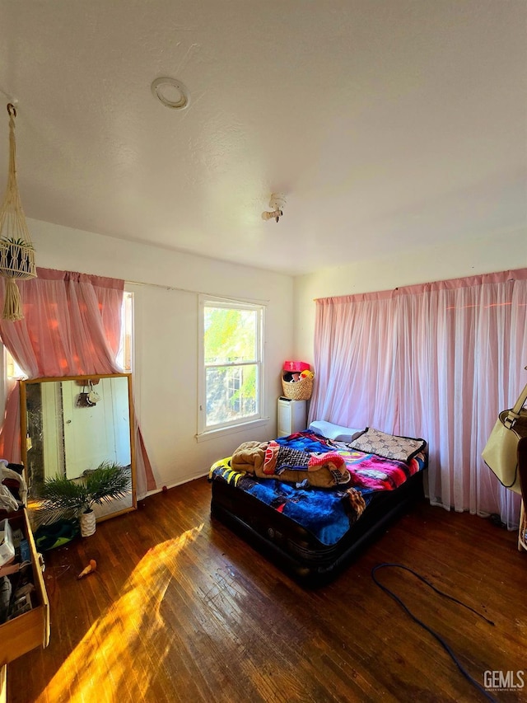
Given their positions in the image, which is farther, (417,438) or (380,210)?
(417,438)

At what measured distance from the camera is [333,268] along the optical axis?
376cm

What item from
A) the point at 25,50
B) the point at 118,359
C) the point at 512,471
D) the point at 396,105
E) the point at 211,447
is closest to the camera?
the point at 25,50

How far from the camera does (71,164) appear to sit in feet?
5.06

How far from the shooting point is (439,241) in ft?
8.96

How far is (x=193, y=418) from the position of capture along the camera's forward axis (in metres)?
3.26

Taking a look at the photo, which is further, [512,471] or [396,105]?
[512,471]

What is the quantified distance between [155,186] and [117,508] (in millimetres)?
2710

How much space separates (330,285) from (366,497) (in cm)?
261

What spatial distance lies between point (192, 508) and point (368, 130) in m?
3.11

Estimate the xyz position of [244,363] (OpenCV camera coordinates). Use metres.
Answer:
(-0.25, 0.17, 3.78)

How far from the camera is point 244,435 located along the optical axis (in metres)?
3.77

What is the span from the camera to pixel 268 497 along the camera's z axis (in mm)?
2082

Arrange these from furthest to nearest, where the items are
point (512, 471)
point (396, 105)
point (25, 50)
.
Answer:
1. point (512, 471)
2. point (396, 105)
3. point (25, 50)

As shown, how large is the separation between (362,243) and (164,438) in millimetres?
2870

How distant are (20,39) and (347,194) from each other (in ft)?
5.33

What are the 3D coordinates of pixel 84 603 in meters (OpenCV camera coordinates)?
(-1.08, 1.52, 1.70)

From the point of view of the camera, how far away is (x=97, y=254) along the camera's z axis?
2.55 meters

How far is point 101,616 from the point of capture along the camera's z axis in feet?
5.31

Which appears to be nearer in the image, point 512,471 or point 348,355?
point 512,471

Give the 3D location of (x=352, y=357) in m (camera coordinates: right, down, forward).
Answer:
(1.11, 0.07, 3.52)

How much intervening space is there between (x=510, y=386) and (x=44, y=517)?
398 cm

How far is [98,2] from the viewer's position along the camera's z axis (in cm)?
81
